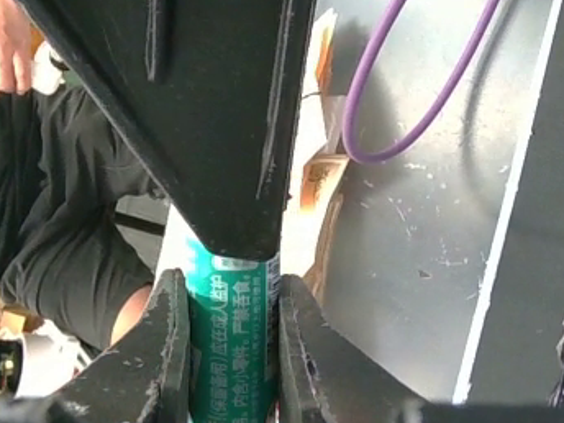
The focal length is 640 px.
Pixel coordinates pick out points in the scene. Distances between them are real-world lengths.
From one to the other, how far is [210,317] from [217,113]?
0.04 metres

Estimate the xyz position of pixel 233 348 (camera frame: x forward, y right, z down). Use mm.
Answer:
(125, -9, 26)

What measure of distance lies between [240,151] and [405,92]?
1.392 feet

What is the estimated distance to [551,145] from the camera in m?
0.40

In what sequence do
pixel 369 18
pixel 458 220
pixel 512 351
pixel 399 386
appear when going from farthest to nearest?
pixel 369 18 → pixel 458 220 → pixel 512 351 → pixel 399 386

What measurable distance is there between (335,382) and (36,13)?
71 millimetres

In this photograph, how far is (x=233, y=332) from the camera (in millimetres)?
124

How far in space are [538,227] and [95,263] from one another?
71.7cm

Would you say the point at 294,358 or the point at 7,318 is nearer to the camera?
the point at 294,358

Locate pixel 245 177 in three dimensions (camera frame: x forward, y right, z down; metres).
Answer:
(0.111, -0.006, -0.006)

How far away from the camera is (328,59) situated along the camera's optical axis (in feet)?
1.92

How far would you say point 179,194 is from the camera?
112mm

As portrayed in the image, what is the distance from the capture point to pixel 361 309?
50.4cm

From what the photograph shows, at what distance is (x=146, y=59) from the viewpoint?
0.10m

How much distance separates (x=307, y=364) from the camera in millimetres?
91

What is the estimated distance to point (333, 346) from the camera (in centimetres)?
9.8

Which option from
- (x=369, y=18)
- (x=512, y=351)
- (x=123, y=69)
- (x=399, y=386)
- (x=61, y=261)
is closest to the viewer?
(x=399, y=386)

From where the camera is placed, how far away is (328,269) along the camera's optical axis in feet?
1.78

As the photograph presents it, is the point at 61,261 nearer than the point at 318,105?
No

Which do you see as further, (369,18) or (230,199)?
(369,18)

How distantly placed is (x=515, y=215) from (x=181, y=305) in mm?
334

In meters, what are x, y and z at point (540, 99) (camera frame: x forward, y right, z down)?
(0.409, 0.162, -0.071)
